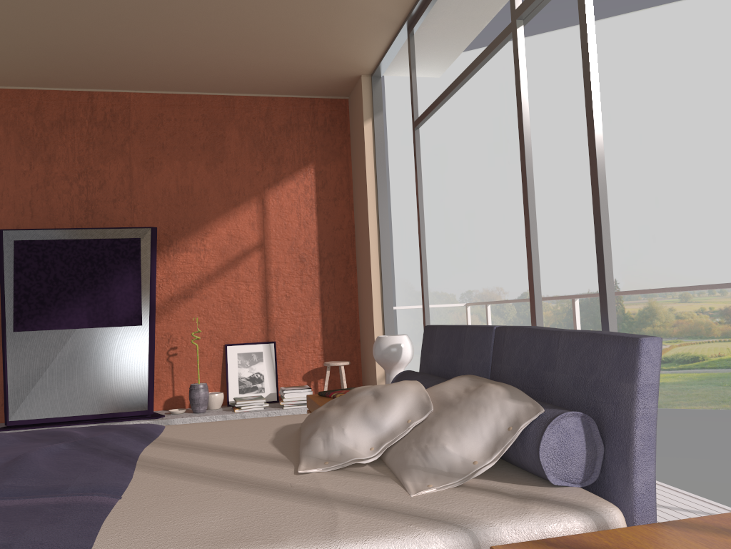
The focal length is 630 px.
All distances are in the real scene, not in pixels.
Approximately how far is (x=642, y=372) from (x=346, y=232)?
4693 millimetres

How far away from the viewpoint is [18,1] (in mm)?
4099

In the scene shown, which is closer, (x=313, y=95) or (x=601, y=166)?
(x=601, y=166)

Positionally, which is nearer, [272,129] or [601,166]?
[601,166]

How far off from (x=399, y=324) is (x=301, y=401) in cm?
1854

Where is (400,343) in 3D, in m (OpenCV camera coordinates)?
(0.19, 0.36, 3.33)

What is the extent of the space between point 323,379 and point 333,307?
26.6 inches

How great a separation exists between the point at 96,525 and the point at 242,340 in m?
4.39

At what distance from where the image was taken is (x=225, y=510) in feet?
5.04

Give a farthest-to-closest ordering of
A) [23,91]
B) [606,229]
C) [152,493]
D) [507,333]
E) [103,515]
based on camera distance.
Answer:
[23,91] > [606,229] > [507,333] > [152,493] > [103,515]

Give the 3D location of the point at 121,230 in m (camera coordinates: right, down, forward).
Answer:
(-2.04, -0.37, 5.27)

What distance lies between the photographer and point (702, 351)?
19288 millimetres

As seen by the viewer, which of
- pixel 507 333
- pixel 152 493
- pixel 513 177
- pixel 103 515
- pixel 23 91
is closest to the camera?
pixel 103 515

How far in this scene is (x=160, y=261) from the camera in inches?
224

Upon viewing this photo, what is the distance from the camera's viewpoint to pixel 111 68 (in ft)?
17.2

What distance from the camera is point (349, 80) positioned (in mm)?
5765

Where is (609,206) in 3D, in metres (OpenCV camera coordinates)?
(7.94, -2.20, 20.62)

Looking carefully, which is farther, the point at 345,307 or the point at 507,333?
the point at 345,307

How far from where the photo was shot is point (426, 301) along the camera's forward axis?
180 inches

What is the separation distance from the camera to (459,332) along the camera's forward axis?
2.69 meters

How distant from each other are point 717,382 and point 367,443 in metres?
20.3

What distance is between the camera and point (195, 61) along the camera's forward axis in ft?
17.0

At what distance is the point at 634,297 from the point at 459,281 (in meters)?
5.85
